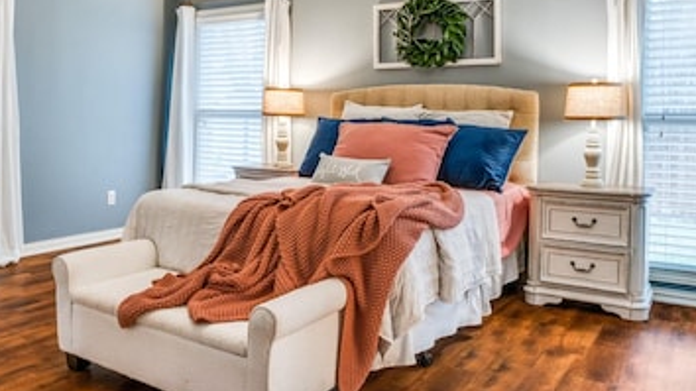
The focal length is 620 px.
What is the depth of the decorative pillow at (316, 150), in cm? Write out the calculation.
Edge pixels: (332, 118), (309, 177)
True span ≈ 42.9 cm
Apparent span = √((332 − 309)² + (177 − 118)²) = 63 px
Depth = focal length × true span ÷ apparent span = 620 × 42.9 ÷ 63 = 422.2 cm
